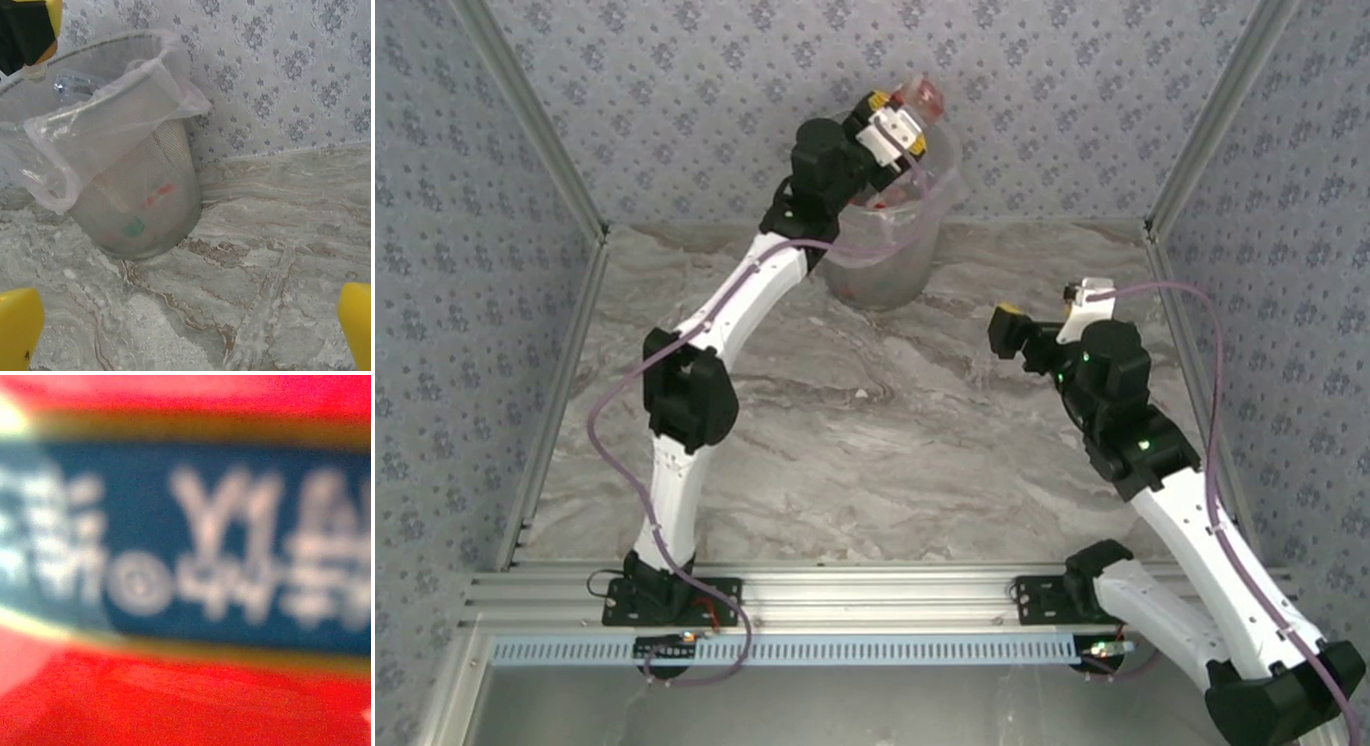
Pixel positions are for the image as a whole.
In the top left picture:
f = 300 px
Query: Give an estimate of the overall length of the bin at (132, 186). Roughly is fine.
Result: 36 cm
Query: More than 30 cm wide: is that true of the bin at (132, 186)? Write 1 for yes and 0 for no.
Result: 0
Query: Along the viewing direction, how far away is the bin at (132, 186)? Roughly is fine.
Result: 40 cm
